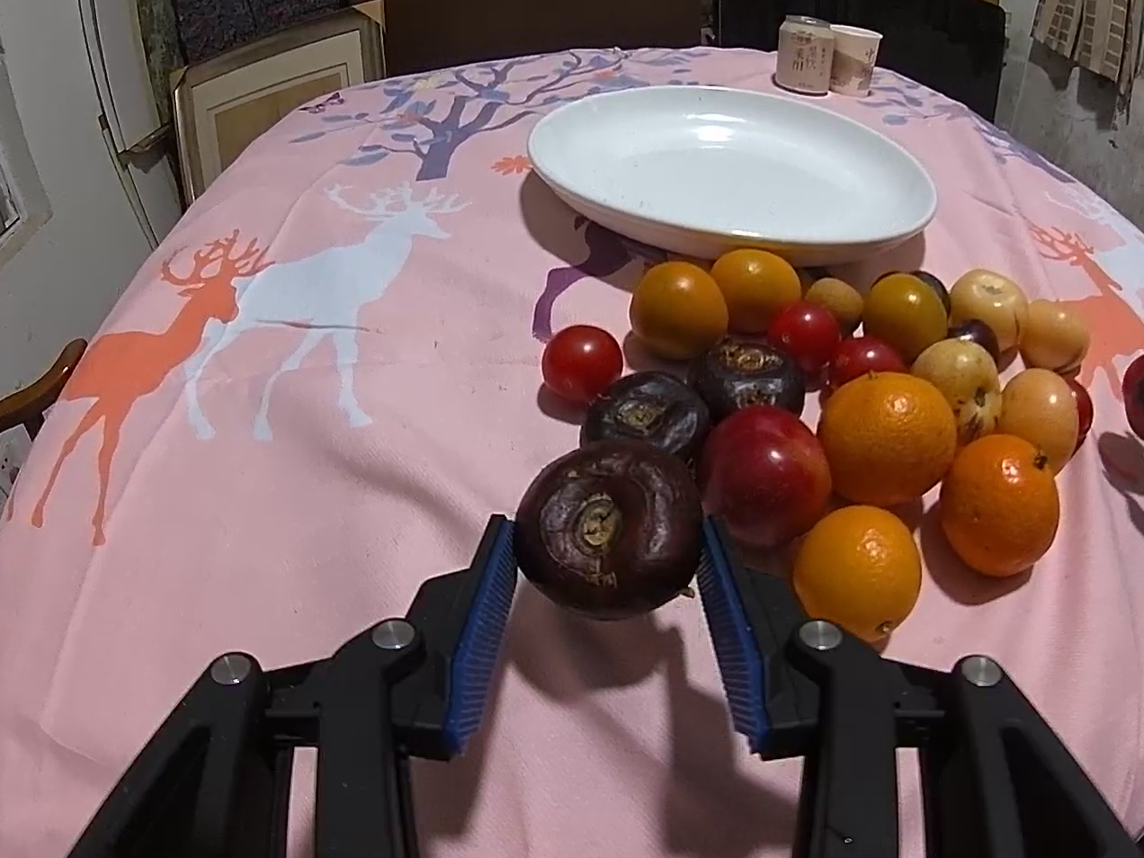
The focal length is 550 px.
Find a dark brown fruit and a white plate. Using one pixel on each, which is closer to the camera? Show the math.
Dark brown fruit: pixel (610, 522), depth ≈ 11.0 cm
White plate: pixel (680, 169), depth ≈ 34.4 cm
Compare the depths: 11.0 < 34.4
Closer to the camera: dark brown fruit
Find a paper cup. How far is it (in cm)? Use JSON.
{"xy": [854, 48], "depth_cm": 50.5}
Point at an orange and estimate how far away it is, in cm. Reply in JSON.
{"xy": [889, 429], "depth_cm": 14.6}
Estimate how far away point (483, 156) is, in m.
0.385
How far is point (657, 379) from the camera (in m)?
0.183
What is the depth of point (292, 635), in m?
0.135
